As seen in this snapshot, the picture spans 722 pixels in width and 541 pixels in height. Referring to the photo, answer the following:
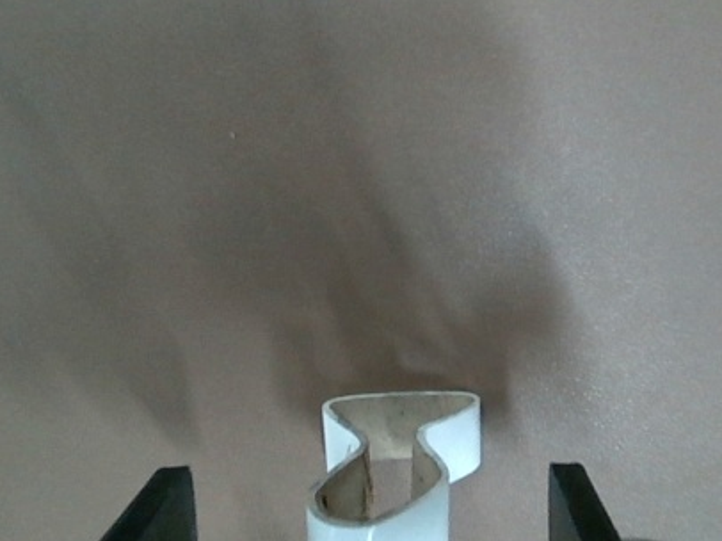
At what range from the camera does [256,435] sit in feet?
0.597

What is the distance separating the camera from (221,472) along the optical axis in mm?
185

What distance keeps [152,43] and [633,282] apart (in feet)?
0.427

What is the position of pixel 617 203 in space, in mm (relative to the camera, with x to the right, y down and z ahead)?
(63, -16, 164)

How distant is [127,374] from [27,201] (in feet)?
0.161

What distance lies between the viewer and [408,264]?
170mm

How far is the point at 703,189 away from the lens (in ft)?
0.530

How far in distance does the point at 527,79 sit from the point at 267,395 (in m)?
0.102

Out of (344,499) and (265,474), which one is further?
(265,474)

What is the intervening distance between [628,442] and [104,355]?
13.6cm

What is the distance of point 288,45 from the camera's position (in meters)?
0.161

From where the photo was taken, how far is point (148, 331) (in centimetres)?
17.8

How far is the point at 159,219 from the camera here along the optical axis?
172mm

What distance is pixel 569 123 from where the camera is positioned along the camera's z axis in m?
0.161

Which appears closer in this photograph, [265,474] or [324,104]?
[324,104]

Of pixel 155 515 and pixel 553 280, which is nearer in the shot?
pixel 155 515

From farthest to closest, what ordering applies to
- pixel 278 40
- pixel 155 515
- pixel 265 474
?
1. pixel 265 474
2. pixel 278 40
3. pixel 155 515

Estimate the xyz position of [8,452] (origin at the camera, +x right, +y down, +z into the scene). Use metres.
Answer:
(-0.091, 0.047, 0.187)

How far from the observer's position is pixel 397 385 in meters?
0.177

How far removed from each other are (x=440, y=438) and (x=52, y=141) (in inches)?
4.60

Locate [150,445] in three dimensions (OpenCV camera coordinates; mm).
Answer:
(-54, 45, 184)

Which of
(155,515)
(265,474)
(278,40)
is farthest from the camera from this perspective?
(265,474)

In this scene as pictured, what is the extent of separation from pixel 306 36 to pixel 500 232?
66 mm
